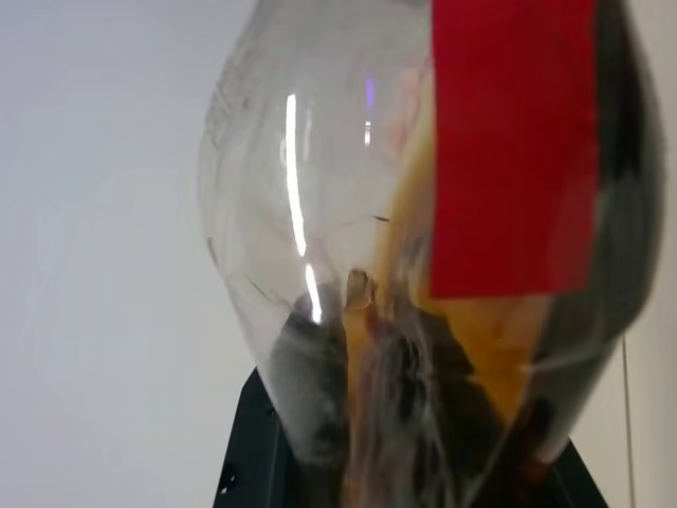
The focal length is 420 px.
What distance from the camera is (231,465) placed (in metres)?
0.064

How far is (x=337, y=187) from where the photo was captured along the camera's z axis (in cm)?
18.9

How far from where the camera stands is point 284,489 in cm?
7.4

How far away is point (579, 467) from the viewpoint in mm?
71
